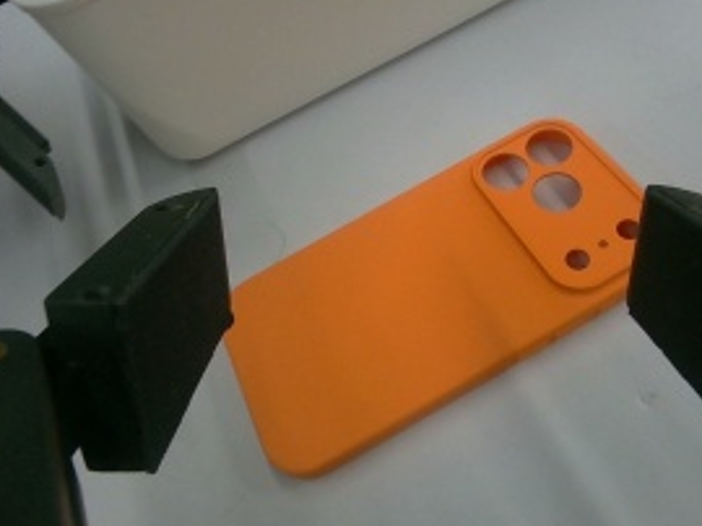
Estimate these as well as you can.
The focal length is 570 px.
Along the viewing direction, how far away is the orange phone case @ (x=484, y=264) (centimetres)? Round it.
Approx. 19 centimetres

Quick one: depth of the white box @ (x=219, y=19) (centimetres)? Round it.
Approx. 21 centimetres

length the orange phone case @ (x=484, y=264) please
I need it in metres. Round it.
Approx. 0.15 metres

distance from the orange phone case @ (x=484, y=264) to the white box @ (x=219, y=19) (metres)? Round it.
Approx. 0.13 metres

